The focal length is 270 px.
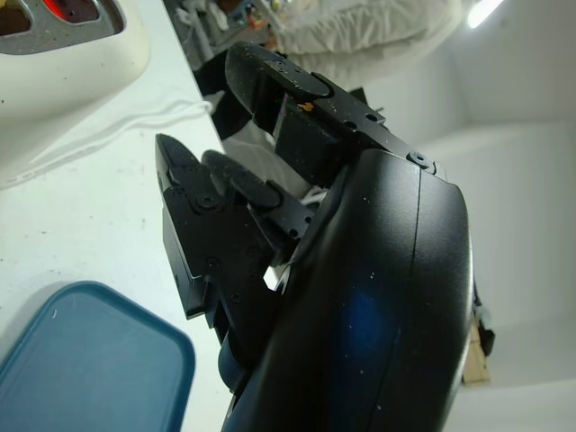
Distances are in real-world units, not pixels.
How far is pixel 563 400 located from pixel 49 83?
15.697 ft

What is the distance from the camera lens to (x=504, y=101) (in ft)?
10.728

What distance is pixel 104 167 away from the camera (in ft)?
0.965

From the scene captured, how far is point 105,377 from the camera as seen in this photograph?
22.8 centimetres

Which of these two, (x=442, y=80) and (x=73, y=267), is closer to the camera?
(x=73, y=267)

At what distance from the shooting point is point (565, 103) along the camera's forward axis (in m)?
2.825

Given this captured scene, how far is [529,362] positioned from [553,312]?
27.72 inches

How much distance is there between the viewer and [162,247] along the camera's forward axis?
324 mm

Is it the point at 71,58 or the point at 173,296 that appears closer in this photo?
the point at 71,58

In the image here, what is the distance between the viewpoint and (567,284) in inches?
125.71

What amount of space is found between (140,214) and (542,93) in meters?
4.295

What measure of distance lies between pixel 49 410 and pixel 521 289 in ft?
15.216

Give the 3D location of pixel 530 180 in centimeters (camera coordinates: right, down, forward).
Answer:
(297.8, -36.5, 313.5)

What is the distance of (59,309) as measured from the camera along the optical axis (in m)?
0.216

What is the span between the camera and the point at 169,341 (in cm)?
29.3

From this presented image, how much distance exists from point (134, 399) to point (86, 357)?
6.0cm

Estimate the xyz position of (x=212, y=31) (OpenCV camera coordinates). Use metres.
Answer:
(-0.707, -1.958, 2.924)

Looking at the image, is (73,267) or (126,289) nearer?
(73,267)

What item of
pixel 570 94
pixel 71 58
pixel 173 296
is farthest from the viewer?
pixel 570 94

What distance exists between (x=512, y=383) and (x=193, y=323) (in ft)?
14.790

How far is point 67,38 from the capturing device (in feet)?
0.344

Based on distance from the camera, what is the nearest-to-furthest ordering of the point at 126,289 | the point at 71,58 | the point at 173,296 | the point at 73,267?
1. the point at 71,58
2. the point at 73,267
3. the point at 126,289
4. the point at 173,296

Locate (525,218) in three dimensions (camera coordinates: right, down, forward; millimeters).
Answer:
(2987, 83, 3220)
